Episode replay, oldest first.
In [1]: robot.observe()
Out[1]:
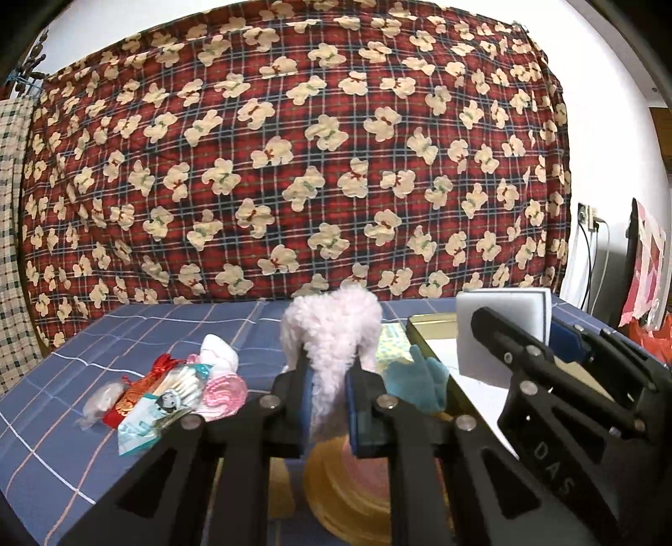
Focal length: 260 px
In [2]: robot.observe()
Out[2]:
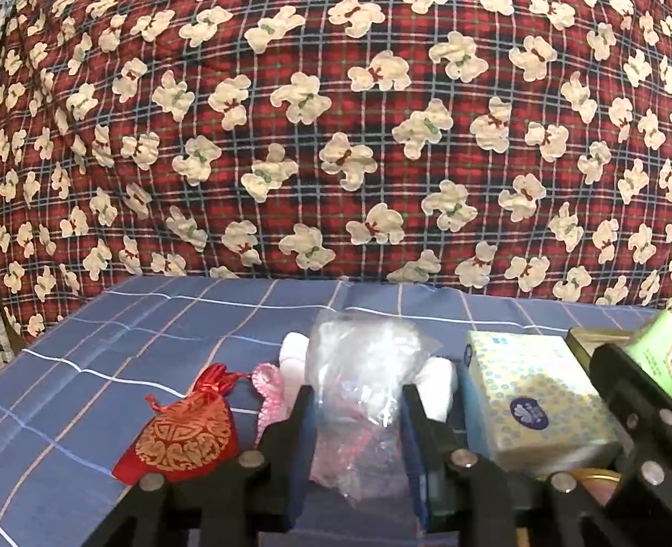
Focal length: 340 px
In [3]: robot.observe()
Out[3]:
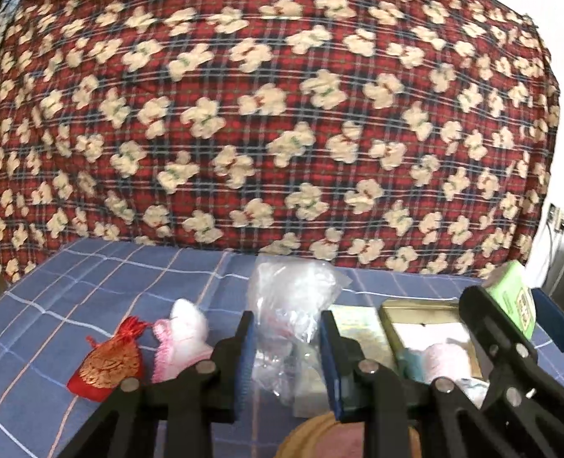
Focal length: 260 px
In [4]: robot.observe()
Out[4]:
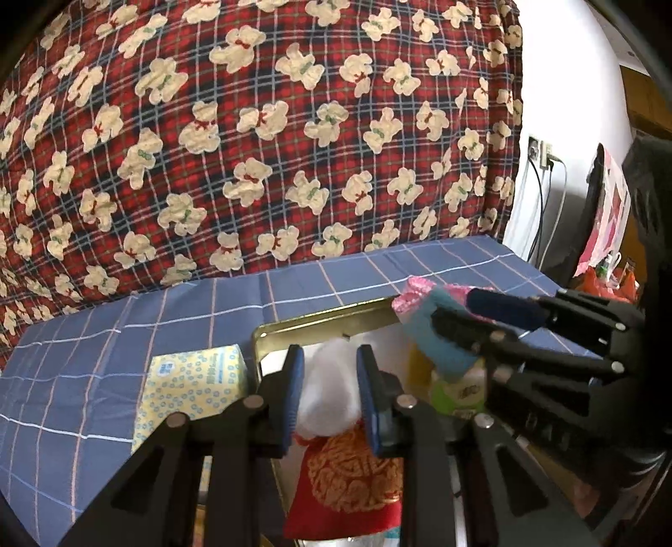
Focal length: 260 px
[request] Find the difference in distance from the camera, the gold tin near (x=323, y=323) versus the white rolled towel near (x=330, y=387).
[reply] 15.0 cm
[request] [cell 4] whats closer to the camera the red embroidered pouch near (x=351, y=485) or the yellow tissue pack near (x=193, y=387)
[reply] the red embroidered pouch
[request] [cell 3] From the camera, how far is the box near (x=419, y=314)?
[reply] 32.4 cm
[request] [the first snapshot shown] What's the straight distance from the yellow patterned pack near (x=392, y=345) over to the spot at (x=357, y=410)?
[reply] 18.3 cm
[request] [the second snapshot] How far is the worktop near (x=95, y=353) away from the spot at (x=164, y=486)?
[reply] 31.4 cm
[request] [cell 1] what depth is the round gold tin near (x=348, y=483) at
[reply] 10.9 cm
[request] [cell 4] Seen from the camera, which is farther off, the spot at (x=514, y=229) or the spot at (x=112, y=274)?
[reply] the spot at (x=514, y=229)
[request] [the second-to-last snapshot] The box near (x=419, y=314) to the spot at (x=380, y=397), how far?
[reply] 33.0 cm
